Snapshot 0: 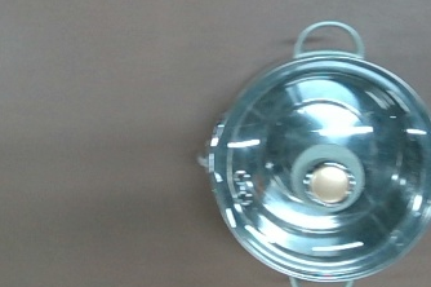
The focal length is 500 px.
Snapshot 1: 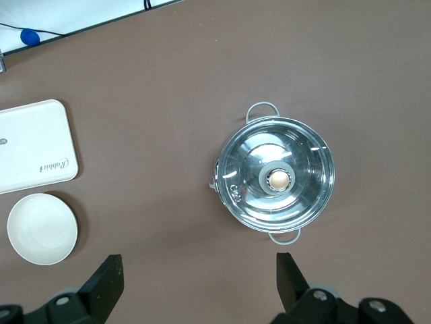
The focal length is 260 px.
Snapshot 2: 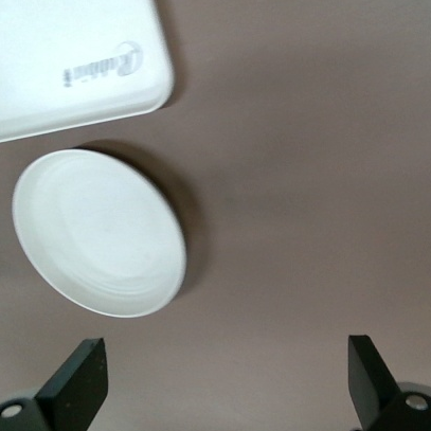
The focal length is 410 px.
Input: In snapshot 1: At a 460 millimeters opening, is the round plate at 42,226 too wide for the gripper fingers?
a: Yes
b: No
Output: b
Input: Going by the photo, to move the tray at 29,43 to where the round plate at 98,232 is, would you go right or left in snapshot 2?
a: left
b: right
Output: b
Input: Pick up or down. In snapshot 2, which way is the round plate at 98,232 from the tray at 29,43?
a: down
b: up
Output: a
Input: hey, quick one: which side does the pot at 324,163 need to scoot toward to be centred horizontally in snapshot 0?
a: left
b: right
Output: a
